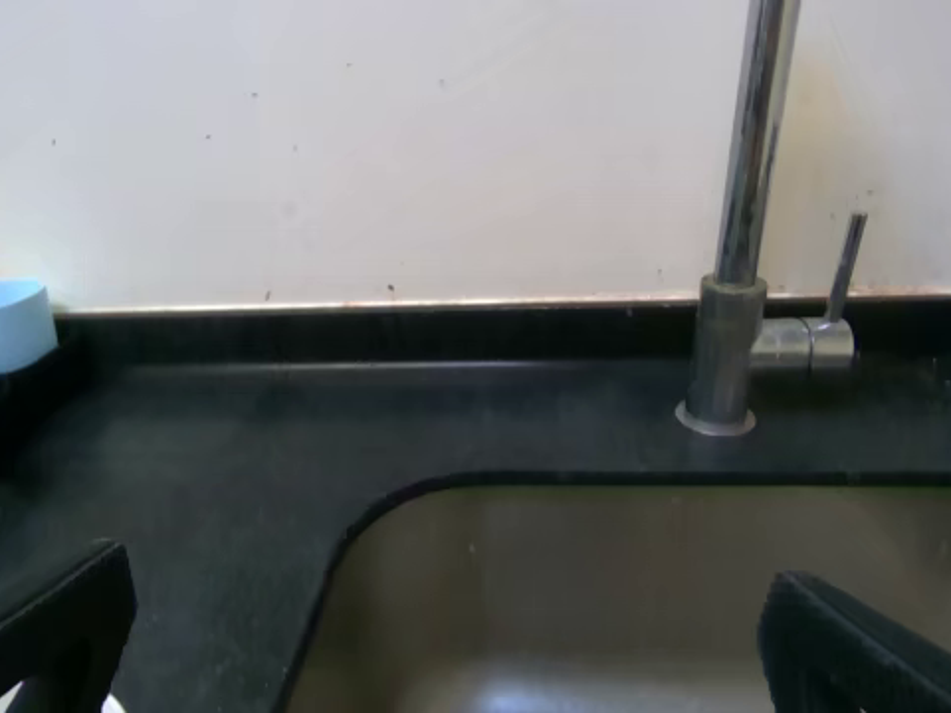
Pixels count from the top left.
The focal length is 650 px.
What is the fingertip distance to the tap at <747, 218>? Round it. 14 inches
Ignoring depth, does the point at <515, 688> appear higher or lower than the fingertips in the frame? lower
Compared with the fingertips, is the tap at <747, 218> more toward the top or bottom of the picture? top
